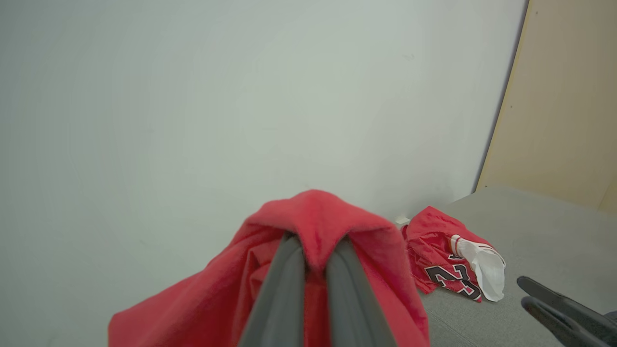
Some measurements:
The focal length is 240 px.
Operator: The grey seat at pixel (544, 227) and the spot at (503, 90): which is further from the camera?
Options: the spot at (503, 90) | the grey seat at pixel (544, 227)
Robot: the spot at (503, 90)
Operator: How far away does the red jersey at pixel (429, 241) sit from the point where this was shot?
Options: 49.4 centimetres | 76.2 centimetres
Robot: 49.4 centimetres
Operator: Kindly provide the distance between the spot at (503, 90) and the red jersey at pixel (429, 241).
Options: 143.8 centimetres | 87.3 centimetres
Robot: 143.8 centimetres
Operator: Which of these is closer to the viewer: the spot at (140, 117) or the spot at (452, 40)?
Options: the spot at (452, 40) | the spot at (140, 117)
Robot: the spot at (140, 117)
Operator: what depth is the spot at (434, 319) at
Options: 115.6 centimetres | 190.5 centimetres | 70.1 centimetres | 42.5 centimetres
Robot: 42.5 centimetres
